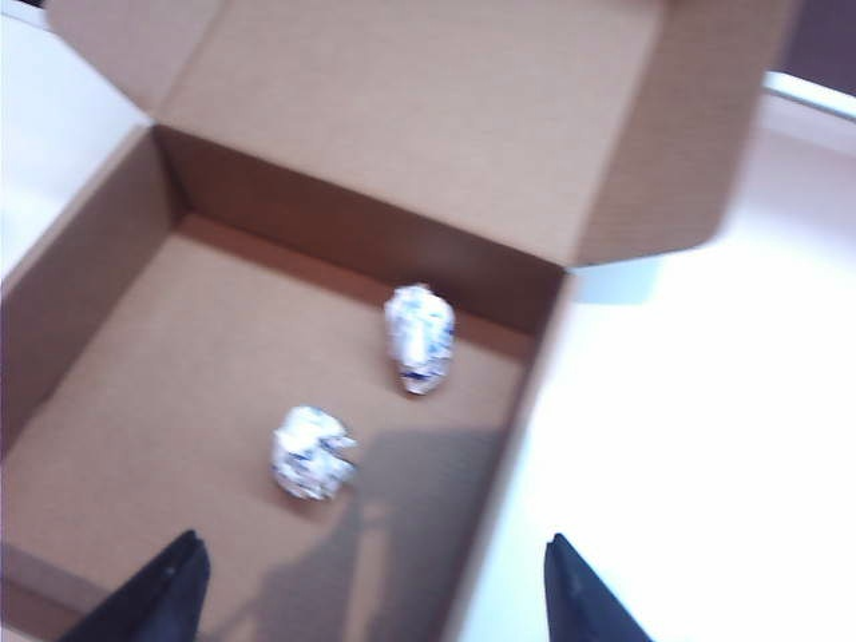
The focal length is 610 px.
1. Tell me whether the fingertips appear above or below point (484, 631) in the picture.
Above.
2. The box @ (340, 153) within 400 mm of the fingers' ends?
Yes.
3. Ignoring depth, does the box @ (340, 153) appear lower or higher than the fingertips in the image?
Higher.
